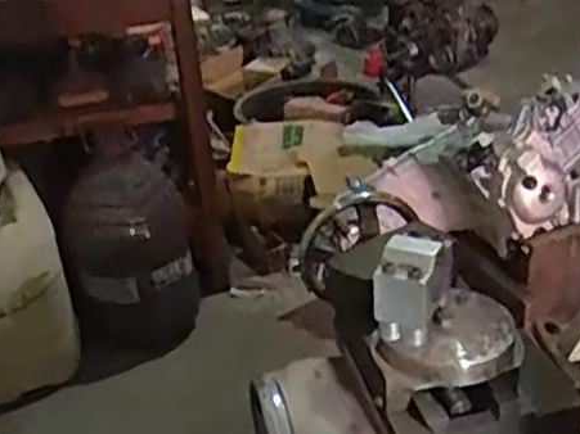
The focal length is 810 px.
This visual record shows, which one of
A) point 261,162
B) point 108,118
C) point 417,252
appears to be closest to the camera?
point 417,252

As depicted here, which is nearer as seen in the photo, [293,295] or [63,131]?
[63,131]

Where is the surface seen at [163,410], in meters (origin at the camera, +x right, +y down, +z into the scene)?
(-0.258, 0.397, 1.685)

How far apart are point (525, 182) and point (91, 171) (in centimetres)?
94.1

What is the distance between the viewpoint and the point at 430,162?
6.039ft

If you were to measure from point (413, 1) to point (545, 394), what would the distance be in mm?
2022

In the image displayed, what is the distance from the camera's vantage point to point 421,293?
1.963 feet

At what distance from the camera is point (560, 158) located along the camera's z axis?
5.720 feet

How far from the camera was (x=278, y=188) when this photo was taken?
85.08 inches

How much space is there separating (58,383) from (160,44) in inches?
36.19

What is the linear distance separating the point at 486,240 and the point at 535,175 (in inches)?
7.47

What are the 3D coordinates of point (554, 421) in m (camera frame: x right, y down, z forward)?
(0.213, 0.165, 0.648)

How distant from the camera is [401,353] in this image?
0.621m

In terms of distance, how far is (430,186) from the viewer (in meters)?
1.856

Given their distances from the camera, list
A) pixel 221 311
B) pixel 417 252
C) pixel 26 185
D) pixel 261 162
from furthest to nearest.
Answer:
pixel 261 162
pixel 221 311
pixel 26 185
pixel 417 252

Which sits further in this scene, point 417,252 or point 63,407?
point 63,407

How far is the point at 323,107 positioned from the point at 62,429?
1277 mm

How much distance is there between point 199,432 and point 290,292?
1.570ft

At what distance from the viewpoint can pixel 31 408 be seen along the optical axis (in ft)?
5.508

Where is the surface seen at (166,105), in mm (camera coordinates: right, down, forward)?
(-279, -252, 1856)

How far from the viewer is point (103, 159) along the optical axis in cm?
182.6

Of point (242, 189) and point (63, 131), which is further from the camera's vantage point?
point (242, 189)

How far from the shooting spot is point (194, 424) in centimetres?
165.6
